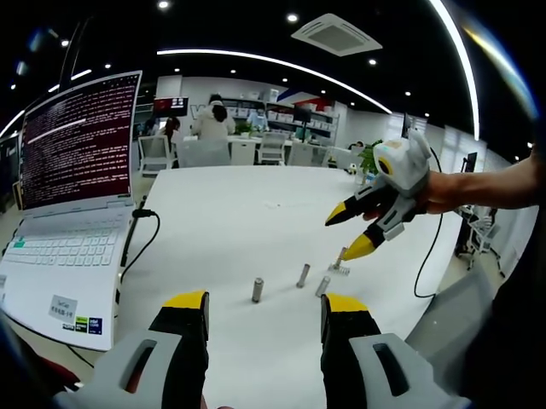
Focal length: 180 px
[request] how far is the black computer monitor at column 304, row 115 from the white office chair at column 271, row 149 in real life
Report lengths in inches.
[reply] 70.7 inches.
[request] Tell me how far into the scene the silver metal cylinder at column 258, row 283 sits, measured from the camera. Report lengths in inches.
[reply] 10.8 inches.
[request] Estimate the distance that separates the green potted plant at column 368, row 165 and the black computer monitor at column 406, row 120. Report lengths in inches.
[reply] 59.9 inches.
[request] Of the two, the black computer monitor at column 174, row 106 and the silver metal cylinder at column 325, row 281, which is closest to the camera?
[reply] The silver metal cylinder.
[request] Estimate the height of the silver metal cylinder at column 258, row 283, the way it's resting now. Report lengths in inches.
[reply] 2.2 inches.
